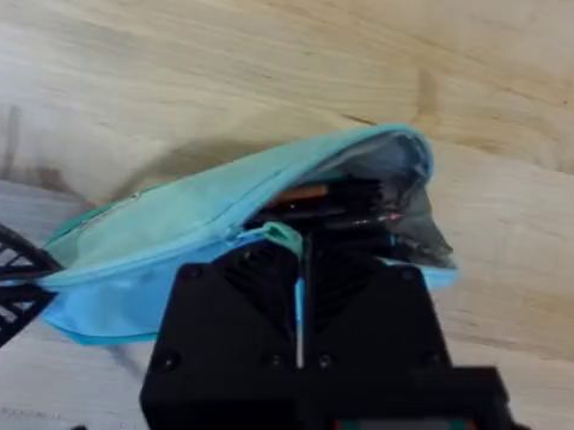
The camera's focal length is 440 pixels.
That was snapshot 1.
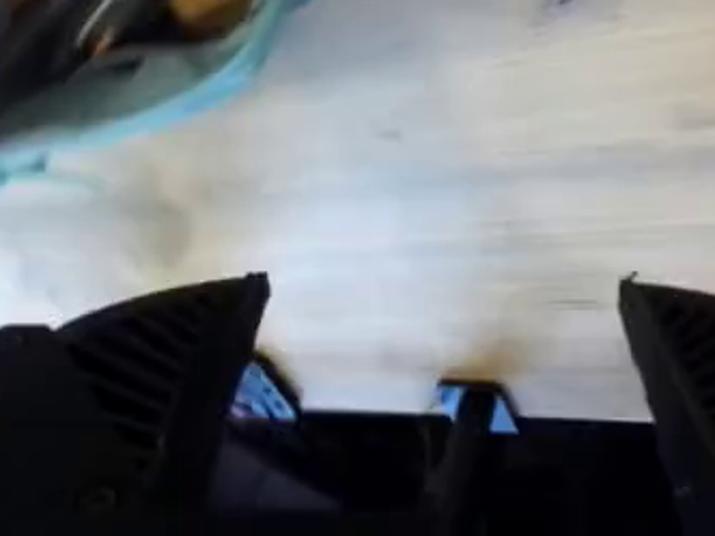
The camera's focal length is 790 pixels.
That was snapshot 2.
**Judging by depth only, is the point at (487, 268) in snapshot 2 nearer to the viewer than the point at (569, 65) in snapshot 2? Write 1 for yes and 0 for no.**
0

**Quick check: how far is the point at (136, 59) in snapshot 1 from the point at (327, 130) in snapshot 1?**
About 13 cm.

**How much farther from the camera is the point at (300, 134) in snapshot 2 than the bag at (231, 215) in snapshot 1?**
20 cm.

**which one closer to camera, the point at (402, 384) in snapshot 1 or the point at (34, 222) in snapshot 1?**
The point at (402, 384) in snapshot 1.

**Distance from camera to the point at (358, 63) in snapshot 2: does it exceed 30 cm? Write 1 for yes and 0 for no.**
1

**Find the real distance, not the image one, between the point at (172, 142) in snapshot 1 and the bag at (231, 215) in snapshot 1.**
About 10 cm.

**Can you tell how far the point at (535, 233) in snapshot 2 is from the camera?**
About 40 cm.

